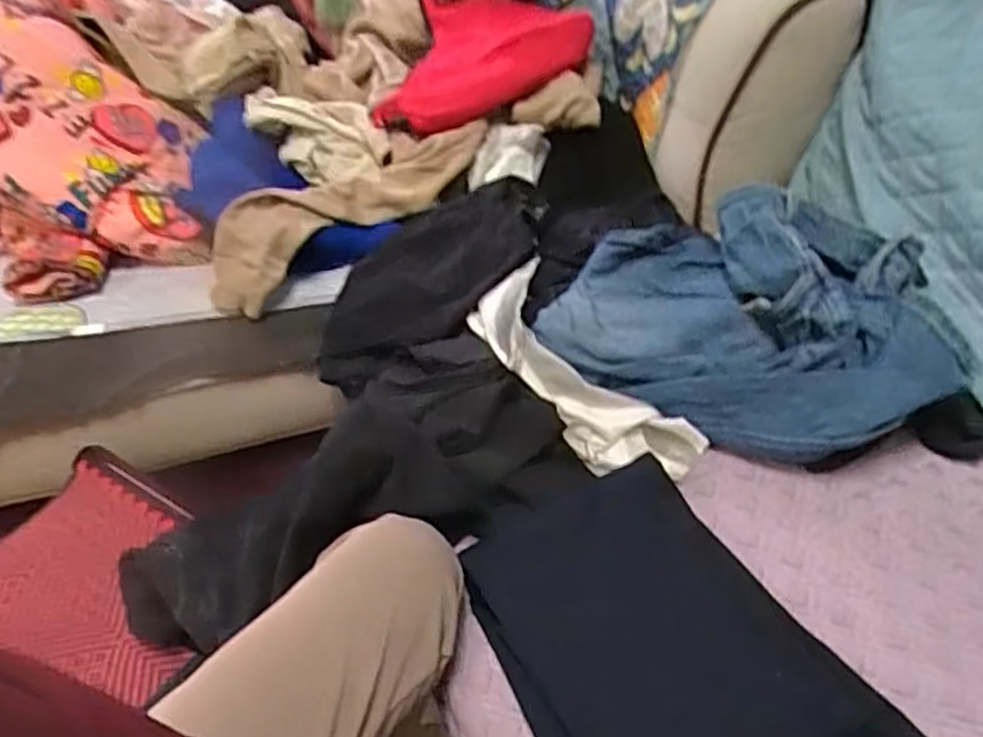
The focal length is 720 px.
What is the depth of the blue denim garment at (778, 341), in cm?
66.6
